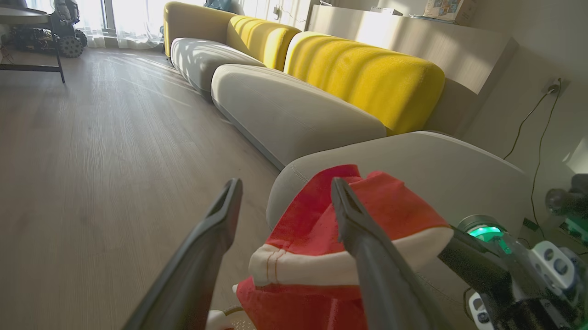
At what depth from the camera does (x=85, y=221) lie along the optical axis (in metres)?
0.703

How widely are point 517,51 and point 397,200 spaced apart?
1596 millimetres

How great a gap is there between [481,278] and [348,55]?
1412 millimetres

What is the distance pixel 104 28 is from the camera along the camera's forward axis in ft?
8.542

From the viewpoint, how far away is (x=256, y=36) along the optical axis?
205.5 cm

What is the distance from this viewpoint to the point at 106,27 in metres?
2.611

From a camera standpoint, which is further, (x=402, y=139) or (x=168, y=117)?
(x=168, y=117)

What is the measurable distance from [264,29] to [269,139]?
136.4 centimetres

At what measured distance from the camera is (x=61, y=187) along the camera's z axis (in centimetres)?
79.3

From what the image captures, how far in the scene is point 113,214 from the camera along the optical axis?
2.458ft

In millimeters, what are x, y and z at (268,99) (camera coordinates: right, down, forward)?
(-118, -291, 1107)

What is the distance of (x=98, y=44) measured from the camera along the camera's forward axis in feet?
8.359

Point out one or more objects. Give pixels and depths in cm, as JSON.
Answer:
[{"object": "garment", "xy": [303, 228], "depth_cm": 18.9}]

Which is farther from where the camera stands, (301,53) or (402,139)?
(301,53)

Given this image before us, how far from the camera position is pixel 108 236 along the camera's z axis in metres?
0.679

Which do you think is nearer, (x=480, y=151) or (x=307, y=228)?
(x=307, y=228)

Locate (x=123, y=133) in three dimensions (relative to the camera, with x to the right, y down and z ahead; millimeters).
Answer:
(-893, -131, 1171)

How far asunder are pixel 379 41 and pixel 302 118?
988mm
